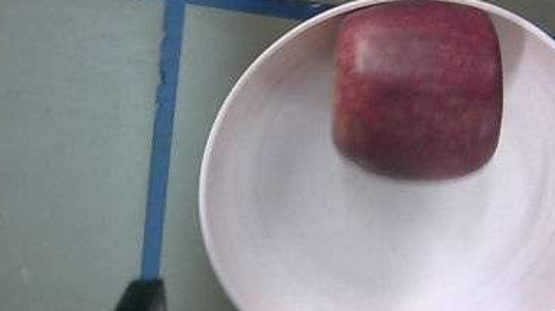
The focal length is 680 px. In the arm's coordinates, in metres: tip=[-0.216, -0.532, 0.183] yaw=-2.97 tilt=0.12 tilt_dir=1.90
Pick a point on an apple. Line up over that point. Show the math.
Apple: at (417, 78)
Spot straight below the gripper: (348, 137)
Error right in the picture ≈ 0.026 m
Error up in the picture ≈ 0.025 m
Picture right, in the arm's axes = (cos(yaw), sin(yaw)) = (cos(-2.97), sin(-2.97)) = (-0.985, -0.171)
Picture up, in the arm's axes = (-sin(yaw), cos(yaw)) = (0.171, -0.985)
Move = error right * picture right + error up * picture up = 0.026 * (-0.985, -0.171) + 0.025 * (0.171, -0.985) = (-0.021, -0.029) m
New position = tip + move = (-0.216, -0.532) + (-0.021, -0.029) = (-0.237, -0.561) m
Distance to move = sqrt((-0.021)^2 + (-0.029)^2) = 0.036 m
Already lined up (within 0.02 m)? 0.036 >= 0.02, so no
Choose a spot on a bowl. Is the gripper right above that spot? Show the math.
Bowl: at (382, 280)
Spot straight below the gripper: (348, 137)
Error right in the picture ≈ 0.020 m
Error up in the picture ≈ -0.105 m
Picture right, in the arm's axes = (cos(yaw), sin(yaw)) = (cos(-2.97), sin(-2.97)) = (-0.985, -0.171)
Picture up, in the arm's axes = (-sin(yaw), cos(yaw)) = (0.171, -0.985)
Move = error right * picture right + error up * picture up = 0.020 * (-0.985, -0.171) + (-0.105) * (0.171, -0.985) = (-0.038, 0.100) m
New position = tip + move = (-0.216, -0.532) + (-0.038, 0.100) = (-0.254, -0.432) m
Distance to move = sqrt((-0.038)^2 + 0.100^2) = 0.107 m
Lined up (within 0.02 m)? 0.107 >= 0.02, so no
